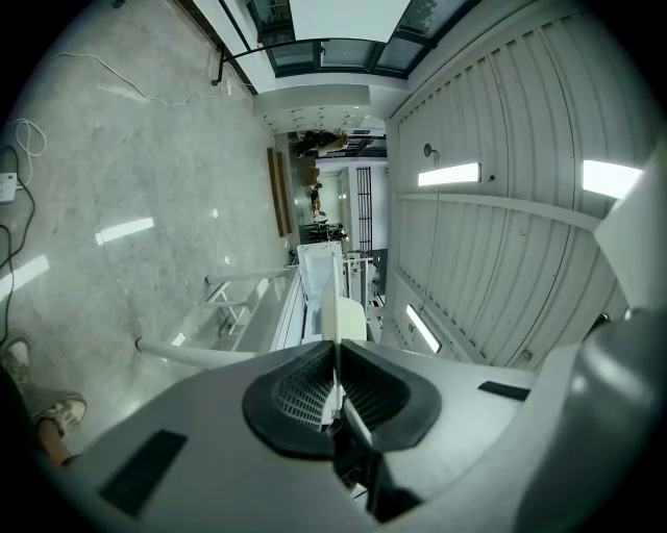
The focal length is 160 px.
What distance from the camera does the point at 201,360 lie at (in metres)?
0.380

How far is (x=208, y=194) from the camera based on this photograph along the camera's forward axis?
1078 mm

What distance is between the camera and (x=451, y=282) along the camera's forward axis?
7.334 ft

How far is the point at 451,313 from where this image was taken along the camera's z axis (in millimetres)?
2249

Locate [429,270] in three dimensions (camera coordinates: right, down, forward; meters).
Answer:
(1.830, 0.119, 2.820)

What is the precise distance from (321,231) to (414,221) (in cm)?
274.8

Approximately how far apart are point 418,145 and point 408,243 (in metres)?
2.140

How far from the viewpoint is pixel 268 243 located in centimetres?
254.8

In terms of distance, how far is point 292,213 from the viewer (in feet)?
11.847

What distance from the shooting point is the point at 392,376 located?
61mm

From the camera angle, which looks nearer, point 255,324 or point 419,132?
point 255,324

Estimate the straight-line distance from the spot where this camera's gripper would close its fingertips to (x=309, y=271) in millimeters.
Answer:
831

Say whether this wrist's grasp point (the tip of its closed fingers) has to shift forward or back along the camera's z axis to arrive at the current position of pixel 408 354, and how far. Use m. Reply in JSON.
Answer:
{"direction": "back", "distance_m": 0.036}

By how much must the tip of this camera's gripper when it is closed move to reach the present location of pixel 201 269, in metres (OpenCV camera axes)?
(-1.024, -0.015, 0.872)

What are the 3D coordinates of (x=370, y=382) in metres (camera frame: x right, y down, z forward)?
(0.019, 0.065, 0.073)

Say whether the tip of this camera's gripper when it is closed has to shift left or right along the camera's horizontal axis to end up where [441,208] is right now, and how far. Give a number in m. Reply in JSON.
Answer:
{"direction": "right", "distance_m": 1.734}

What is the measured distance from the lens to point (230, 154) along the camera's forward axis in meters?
1.359

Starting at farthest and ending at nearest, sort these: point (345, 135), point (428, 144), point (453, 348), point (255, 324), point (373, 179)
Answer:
point (373, 179), point (345, 135), point (453, 348), point (428, 144), point (255, 324)

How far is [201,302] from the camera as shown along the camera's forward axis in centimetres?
93.7

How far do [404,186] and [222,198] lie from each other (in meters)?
3.541

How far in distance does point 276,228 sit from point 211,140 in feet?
7.050

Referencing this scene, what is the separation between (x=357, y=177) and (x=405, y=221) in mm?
2083

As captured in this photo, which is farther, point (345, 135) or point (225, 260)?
point (345, 135)

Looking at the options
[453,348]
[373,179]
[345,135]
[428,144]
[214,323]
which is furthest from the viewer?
[373,179]

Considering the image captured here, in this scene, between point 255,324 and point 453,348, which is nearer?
point 255,324

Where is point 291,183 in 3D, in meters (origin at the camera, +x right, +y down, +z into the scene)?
(-1.025, -1.843, 3.309)

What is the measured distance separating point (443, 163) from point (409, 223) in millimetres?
1568
